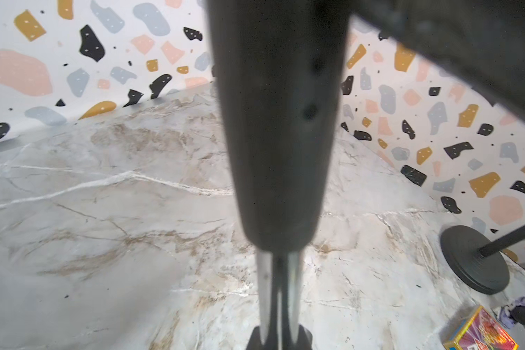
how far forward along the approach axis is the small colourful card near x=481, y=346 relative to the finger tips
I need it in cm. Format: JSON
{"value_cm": 13.1}
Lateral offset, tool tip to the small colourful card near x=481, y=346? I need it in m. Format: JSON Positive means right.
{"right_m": 0.264}
